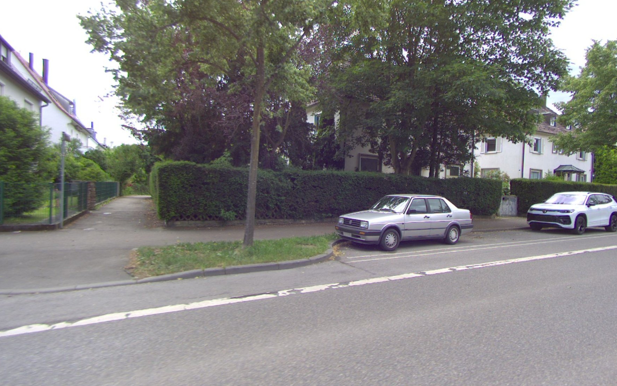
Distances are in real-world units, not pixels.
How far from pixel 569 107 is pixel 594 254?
518 inches

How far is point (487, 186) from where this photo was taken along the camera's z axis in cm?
1701

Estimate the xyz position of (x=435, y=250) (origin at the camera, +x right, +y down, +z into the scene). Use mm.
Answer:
(3208, 1388, 8622)

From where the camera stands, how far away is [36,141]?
1025 cm

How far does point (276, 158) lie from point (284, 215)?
90.2 inches

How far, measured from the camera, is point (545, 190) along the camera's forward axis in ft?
63.9

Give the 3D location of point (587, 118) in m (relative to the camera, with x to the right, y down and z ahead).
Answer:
(16.34, -4.19, 19.72)

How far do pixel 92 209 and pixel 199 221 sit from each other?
6776mm

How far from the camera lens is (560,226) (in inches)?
592

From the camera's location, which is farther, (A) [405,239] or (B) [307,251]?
(A) [405,239]

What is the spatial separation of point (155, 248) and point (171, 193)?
3379 mm

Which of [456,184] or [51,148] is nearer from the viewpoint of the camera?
[51,148]

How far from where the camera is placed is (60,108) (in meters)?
30.7

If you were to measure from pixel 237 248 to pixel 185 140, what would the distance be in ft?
26.0

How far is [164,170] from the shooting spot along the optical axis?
10.3 m

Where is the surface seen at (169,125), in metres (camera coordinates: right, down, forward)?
(-5.63, -2.62, 14.14)

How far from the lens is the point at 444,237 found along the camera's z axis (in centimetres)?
1009

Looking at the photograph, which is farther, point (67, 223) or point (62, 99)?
point (62, 99)

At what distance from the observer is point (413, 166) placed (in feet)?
67.3

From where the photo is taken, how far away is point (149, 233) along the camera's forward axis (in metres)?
9.24

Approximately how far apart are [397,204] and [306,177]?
430cm

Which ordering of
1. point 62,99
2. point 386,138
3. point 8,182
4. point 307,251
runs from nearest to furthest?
point 307,251 < point 8,182 < point 386,138 < point 62,99

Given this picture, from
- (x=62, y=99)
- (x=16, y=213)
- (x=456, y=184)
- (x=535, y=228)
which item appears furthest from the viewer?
(x=62, y=99)
